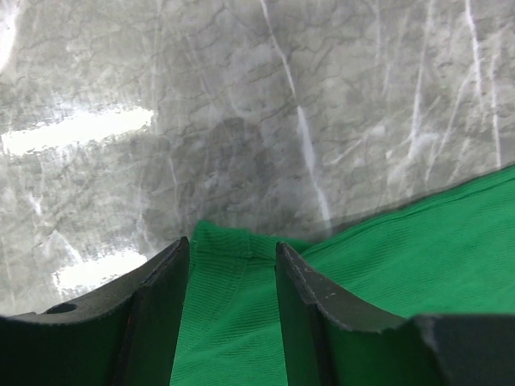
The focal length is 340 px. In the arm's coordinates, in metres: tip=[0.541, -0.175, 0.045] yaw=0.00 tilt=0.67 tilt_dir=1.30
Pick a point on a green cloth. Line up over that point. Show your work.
Green cloth: at (444, 254)
Where the gripper would land: (224, 232)
Offset right in the image ≈ 0.131 m
Offset up in the image ≈ -0.020 m
Image right, in the arm's axes = (cos(yaw), sin(yaw)) = (cos(0.00), sin(0.00)) = (1.000, 0.000)
Image up, in the arm's axes = (-sin(yaw), cos(yaw)) = (0.000, 1.000)
Move = offset right × image right + offset up × image up = 0.131 × (1.000, 0.000) + (-0.020) × (0.000, 1.000) = (0.131, -0.020) m
Goal = tip + move = (0.541, -0.175) + (0.131, -0.020) = (0.672, -0.195) m
Distance to move = √(0.131² + (-0.020)²) = 0.133 m
Lined up before the move (within 0.02 m)? 0.133 ≥ 0.02, so no
